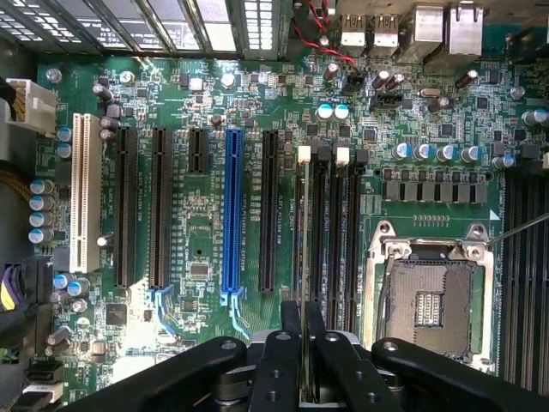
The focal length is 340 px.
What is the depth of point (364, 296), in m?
0.196
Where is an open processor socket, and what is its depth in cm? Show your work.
Location: (428, 299)
Edges: (365, 293), (492, 297)
Span in pixels = √((492 - 365)² + (297 - 293)²) = 127 px
Actual span ≈ 7.6 cm
Distance from the camera = focal length × actual span / span in pixels = 340 × 7.6 / 127 = 20.3 cm
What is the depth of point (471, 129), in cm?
19.7
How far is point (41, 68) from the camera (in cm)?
19.2
